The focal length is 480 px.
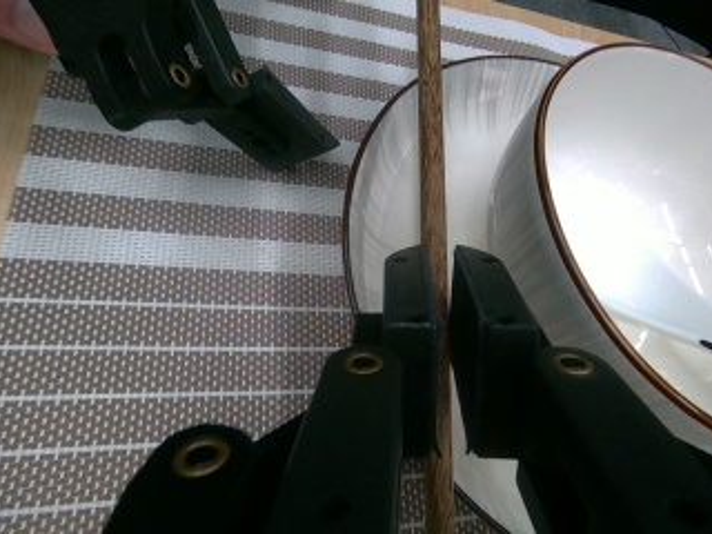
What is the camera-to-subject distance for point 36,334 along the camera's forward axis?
0.131 meters

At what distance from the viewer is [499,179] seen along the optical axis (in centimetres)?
12.3

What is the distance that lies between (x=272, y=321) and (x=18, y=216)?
76 mm

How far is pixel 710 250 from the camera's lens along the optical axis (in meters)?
0.147

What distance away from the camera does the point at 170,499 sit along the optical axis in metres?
0.053

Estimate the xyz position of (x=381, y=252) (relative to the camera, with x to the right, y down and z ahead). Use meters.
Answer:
(0.008, -0.005, 0.153)

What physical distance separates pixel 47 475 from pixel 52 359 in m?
0.028

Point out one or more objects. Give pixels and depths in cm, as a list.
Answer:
- bowl (699,223): 14.9 cm
- thin wooden chopstick (430,143): 12.0 cm
- plate (392,167): 15.7 cm

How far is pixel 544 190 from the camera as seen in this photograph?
0.100m

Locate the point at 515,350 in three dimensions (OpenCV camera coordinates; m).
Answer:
(0.025, 0.013, 0.074)

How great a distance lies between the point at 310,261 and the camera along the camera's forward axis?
0.525ft

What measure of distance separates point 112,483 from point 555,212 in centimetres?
12.2

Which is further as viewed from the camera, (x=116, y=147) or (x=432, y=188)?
(x=116, y=147)

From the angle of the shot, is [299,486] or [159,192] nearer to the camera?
[299,486]

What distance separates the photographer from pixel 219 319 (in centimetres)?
14.5

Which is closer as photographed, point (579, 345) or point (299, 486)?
point (299, 486)

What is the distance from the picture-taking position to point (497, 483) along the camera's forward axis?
10.8 cm

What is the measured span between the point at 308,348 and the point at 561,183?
9.3cm
